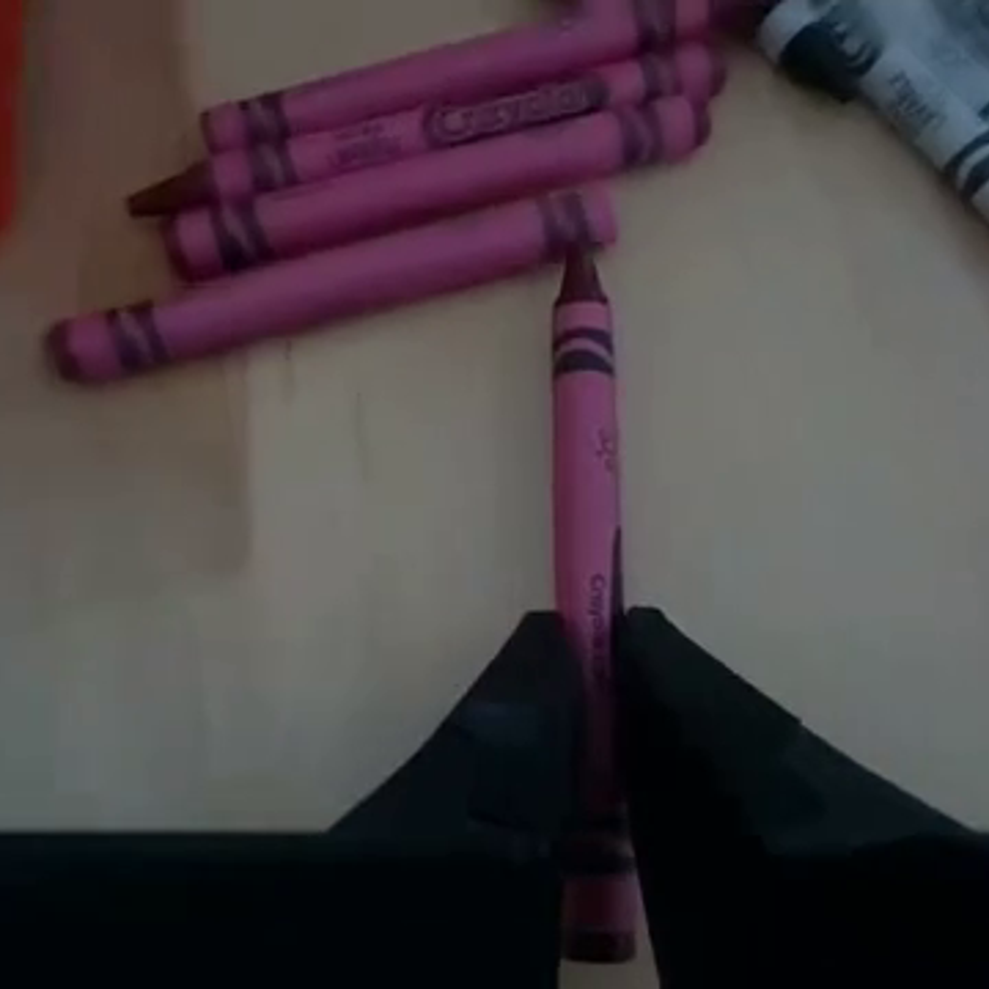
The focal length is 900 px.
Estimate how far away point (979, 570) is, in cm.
11.6
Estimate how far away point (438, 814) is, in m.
0.06
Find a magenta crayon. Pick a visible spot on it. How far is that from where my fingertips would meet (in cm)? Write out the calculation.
Where the fingertips would meet: at (594, 651), depth ≈ 10.9 cm
Magenta crayon: at (240, 234), depth ≈ 12.5 cm
Forward = object depth − fingertip depth = 12.5 − 10.9 = 1.6 cm
Right of the fingertips ≈ -4.8 cm
Down from the fingertips ≈ -5.5 cm
Distance = √(forward² + right² + down²) = √(1.6² + (-4.8)² + (-5.5)²) = 7.5 cm
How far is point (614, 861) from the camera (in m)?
0.09
